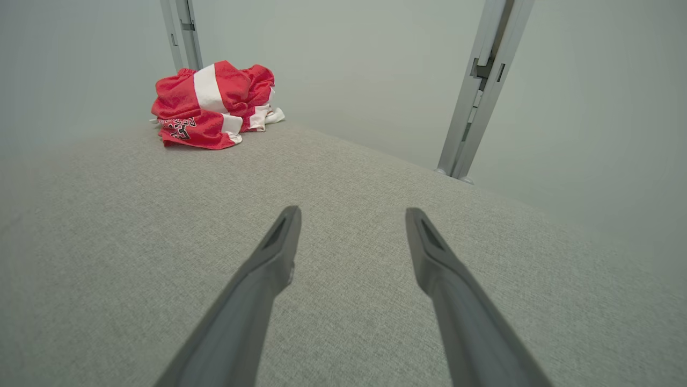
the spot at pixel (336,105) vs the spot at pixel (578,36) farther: the spot at pixel (336,105)
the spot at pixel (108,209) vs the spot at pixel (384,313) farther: the spot at pixel (108,209)
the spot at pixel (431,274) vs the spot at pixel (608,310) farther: the spot at pixel (608,310)
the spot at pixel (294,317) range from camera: 18.7 cm
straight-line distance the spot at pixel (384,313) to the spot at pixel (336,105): 67.9 cm
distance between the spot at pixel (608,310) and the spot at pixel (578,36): 48.5 cm
